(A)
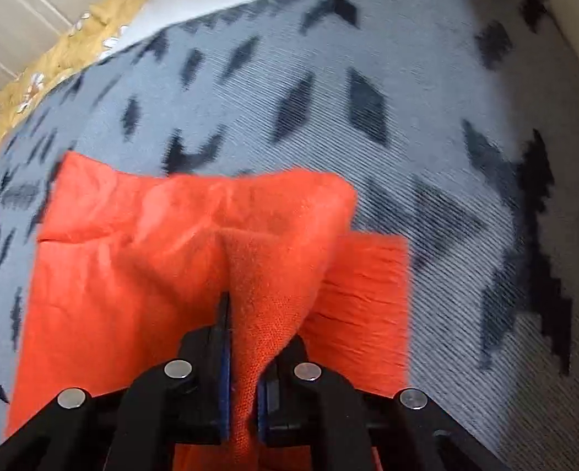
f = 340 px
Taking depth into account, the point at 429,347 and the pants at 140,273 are 154 mm apart.
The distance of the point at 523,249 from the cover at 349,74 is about 169 mm.
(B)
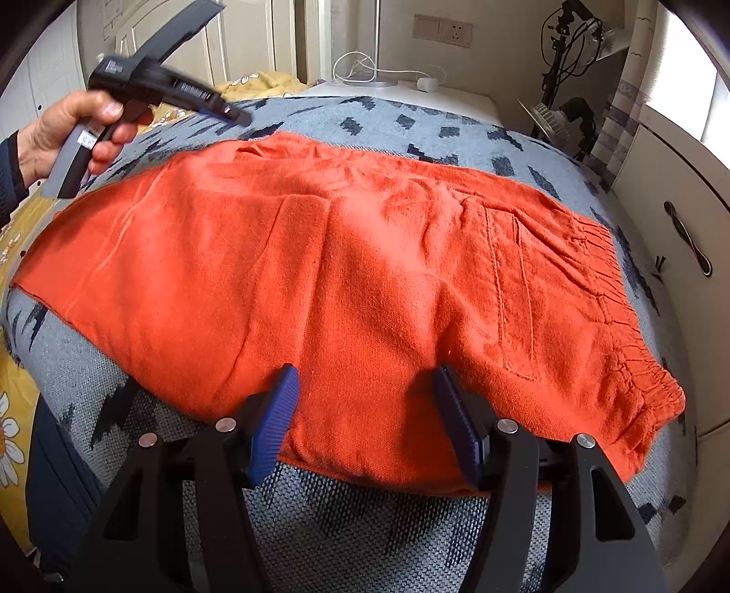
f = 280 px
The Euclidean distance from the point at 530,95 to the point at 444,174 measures 770 mm.
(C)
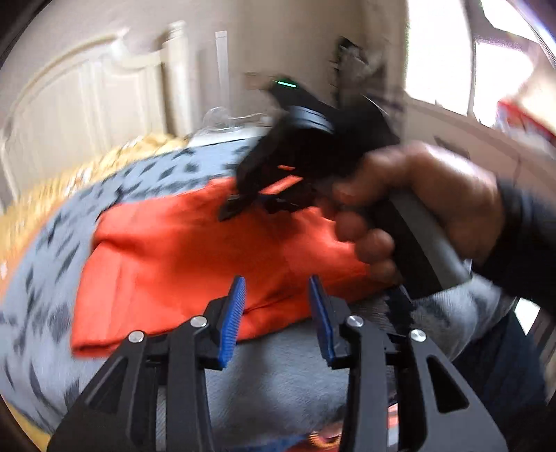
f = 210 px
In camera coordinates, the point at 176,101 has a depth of 739 mm.
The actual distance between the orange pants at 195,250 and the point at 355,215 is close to 144 mm.
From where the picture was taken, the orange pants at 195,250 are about 191 mm away.
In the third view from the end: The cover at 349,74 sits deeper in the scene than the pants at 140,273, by 58 mm.
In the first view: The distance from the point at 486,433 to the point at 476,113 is 177 mm.
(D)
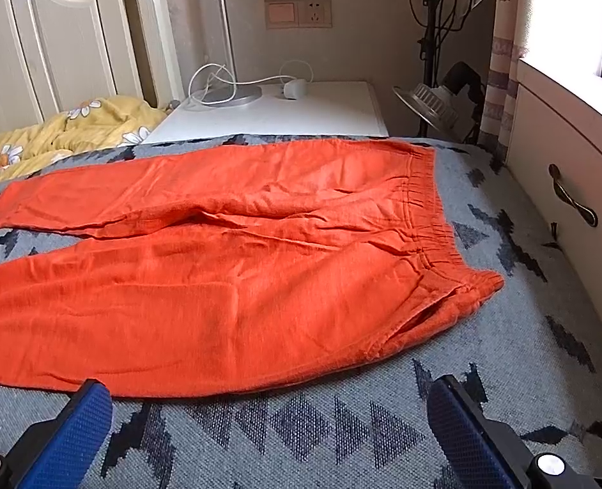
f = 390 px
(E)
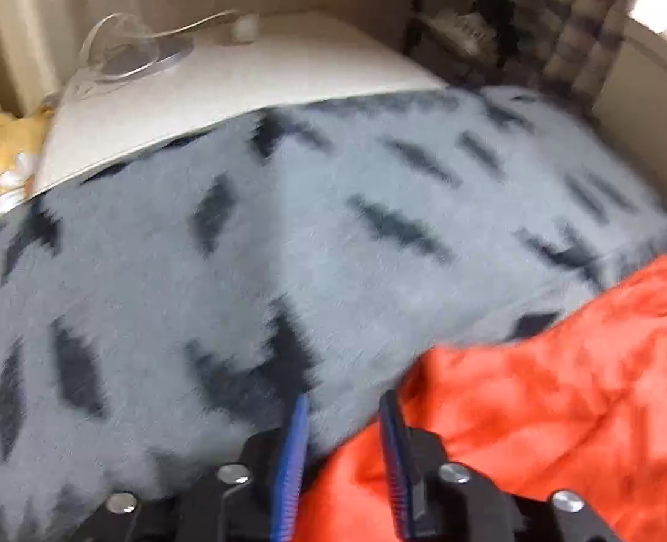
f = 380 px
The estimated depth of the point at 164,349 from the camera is 172 mm.
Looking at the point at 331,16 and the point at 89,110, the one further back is the point at 331,16.
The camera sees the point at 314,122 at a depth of 300 mm.
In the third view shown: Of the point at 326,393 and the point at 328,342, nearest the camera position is the point at 328,342.
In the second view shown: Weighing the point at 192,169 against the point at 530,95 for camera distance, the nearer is the point at 192,169.
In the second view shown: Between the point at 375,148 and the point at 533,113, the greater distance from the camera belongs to the point at 533,113.
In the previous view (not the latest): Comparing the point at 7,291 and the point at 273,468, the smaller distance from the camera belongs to the point at 273,468.
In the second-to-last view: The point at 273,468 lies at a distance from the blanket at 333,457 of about 42 mm.
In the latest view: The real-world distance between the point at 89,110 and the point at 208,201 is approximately 351 mm.
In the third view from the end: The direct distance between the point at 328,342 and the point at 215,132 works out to 898 mm.
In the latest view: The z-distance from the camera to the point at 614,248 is 242 mm.
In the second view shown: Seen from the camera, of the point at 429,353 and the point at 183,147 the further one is the point at 183,147.
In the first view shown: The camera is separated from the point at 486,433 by 119 mm.
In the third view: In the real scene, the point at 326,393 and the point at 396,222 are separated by 112 mm, point to point.
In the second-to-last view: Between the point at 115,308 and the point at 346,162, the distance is 365 mm.
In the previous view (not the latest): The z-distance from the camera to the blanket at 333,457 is 244 mm.
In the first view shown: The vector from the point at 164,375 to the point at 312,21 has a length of 315 mm.
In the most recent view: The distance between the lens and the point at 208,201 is 237 mm.
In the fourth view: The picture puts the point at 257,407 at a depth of 278 mm.
